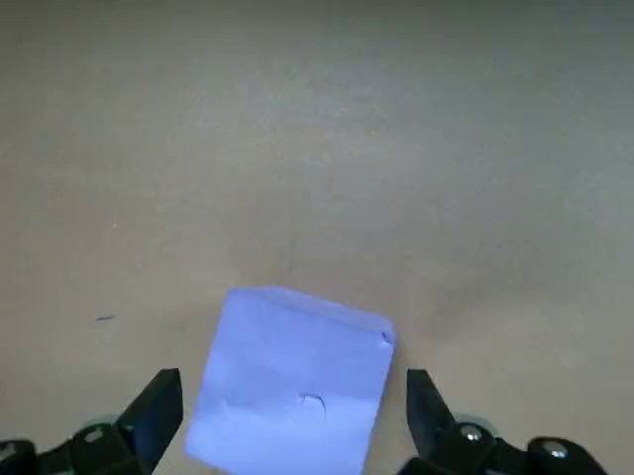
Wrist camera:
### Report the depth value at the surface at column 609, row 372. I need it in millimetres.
169 mm.

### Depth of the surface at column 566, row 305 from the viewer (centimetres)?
17.4 cm.

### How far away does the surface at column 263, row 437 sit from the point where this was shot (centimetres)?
12.8 cm.

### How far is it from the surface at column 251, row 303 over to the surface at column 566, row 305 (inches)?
5.6 in.

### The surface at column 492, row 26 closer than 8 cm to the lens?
No.

